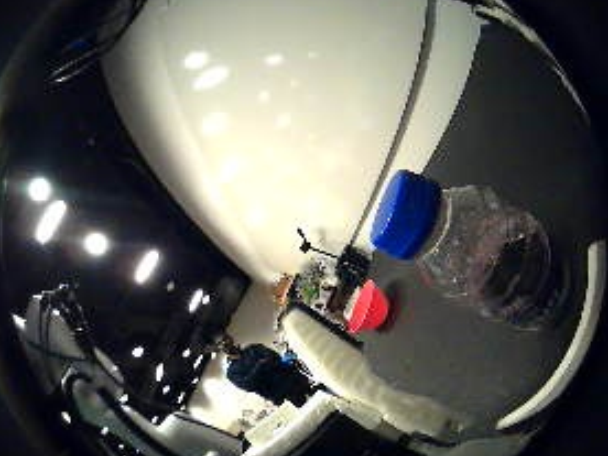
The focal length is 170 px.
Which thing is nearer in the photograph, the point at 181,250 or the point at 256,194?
the point at 256,194

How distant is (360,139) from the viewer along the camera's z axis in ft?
2.057

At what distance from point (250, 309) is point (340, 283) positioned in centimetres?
550.5

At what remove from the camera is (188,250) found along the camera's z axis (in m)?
3.498

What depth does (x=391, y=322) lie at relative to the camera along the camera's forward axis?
382mm

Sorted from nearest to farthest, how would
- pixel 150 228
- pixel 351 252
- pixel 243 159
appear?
pixel 243 159 → pixel 351 252 → pixel 150 228

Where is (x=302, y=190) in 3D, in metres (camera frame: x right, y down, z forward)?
(-0.007, -0.236, 1.052)

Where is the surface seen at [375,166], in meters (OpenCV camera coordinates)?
(0.315, -0.274, 0.692)

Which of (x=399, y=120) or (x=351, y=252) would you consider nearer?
(x=399, y=120)

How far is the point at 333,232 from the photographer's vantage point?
4.177ft

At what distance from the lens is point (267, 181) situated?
44.60 inches

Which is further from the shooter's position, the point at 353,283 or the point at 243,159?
the point at 353,283

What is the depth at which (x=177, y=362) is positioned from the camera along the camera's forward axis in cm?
325.7

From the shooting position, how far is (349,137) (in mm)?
640

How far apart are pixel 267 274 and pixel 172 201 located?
2.582 m

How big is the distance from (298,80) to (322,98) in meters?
0.117

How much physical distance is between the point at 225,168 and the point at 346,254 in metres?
1.156

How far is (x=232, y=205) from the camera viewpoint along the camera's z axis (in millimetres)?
1732

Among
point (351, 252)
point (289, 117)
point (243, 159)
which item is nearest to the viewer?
point (289, 117)

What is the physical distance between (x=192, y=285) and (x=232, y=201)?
351.2 cm

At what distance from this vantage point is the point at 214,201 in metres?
1.865

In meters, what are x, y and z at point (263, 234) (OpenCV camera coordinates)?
(-0.483, 0.077, 1.981)

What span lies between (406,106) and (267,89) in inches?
21.78
